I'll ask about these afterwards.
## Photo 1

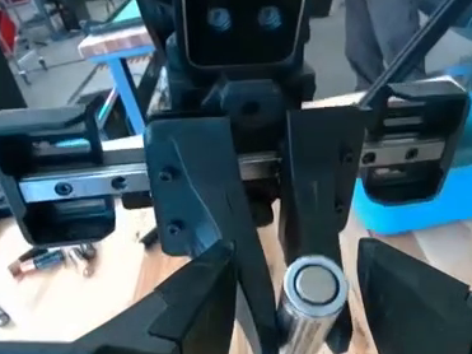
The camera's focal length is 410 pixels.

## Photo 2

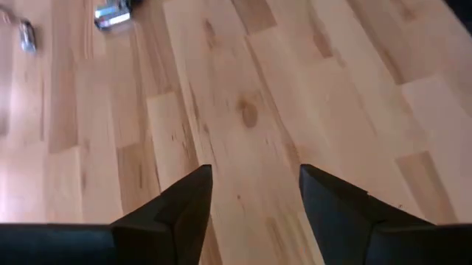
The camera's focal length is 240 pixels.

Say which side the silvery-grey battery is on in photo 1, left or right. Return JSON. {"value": "right"}
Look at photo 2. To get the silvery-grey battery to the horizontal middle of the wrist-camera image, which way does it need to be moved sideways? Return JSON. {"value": "right"}
